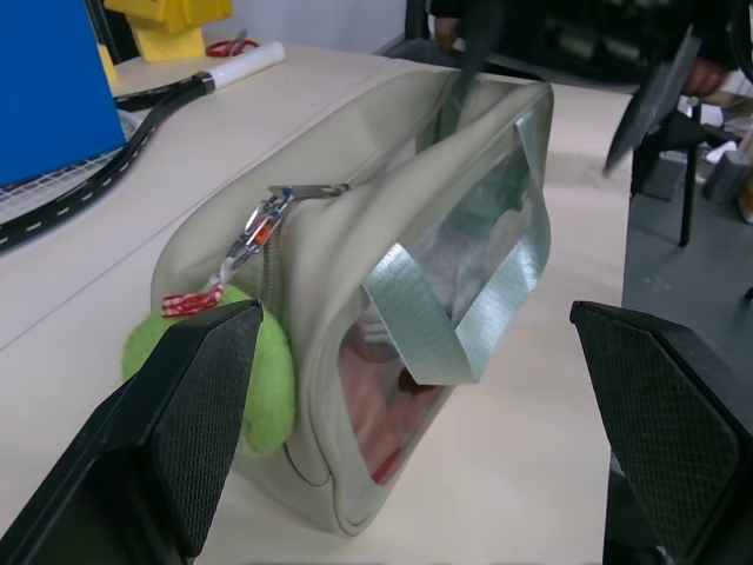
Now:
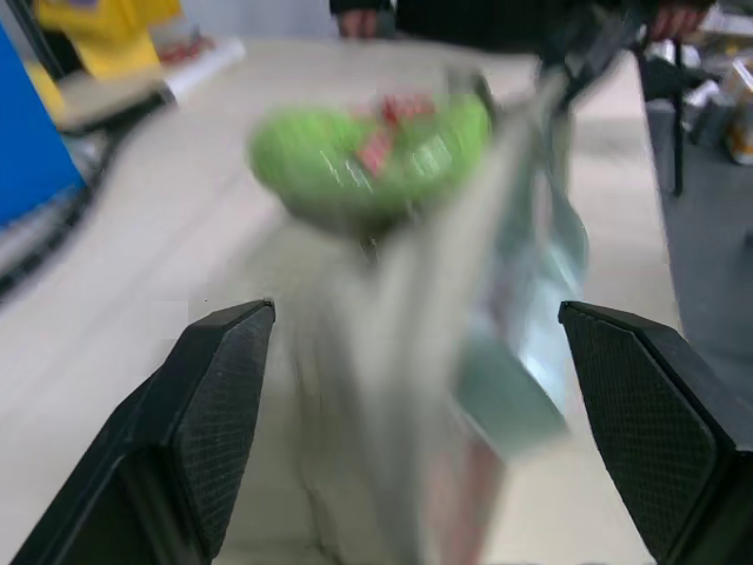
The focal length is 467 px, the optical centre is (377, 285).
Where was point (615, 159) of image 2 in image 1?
[600, 182]
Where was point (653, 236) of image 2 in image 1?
[618, 246]
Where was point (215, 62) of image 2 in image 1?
[257, 62]
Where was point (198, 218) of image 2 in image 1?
[222, 187]
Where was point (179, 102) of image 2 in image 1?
[219, 92]
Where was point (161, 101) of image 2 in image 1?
[204, 89]
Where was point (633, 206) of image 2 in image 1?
[606, 221]
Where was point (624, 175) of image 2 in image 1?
[604, 196]
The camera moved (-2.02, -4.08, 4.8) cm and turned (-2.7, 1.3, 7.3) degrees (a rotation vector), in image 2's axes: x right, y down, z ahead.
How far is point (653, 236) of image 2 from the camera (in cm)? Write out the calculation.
Match in image 1: (618, 246)
Lens distortion: small
With the camera's turn undone = (618, 246) rotated by (2.7, -1.3, -7.3) degrees = (598, 195)
Shift in x = 598 - 653 = -55 px
Pixels from centre = 598 - 377 = 221 px
Depth = (focal length × move right - pixels from centre × move ahead) / shift = (467 × (-2.02) - 221 × 4.8) / (-55) = (-943.34 - 1060.8) / (-55) = -2004.14 / (-55) = 36.4 cm
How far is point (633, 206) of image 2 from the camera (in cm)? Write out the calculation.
Match in image 1: (606, 221)
Lens distortion: small
With the camera's turn undone = (606, 221) rotated by (2.7, -1.3, -7.3) degrees = (584, 171)
Shift in x = 584 - 633 = -49 px
Pixels from centre = 584 - 377 = 207 px
Depth = (focal length × move right - pixels from centre × move ahead) / shift = (467 × (-2.02) - 207 × 4.8) / (-49) = (-943.34 - 993.6) / (-49) = -1936.94 / (-49) = 39.5 cm
